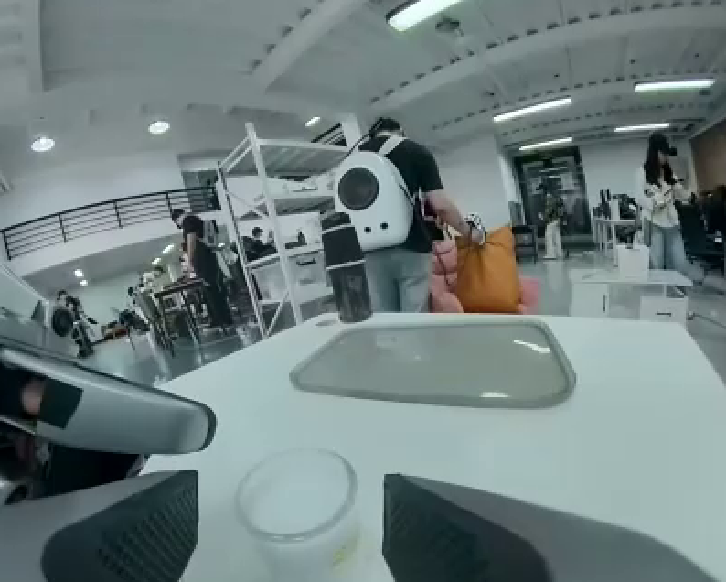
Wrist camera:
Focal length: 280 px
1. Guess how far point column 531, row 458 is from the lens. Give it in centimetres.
Estimated at 20cm.
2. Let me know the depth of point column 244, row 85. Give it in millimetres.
Point column 244, row 85 sits about 2318mm away.
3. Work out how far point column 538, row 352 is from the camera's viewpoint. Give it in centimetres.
About 36cm from the camera.
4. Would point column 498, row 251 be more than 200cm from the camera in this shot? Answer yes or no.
No.
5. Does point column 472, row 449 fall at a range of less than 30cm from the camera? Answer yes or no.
Yes.
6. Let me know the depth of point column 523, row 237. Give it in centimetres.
I'd say 571cm.
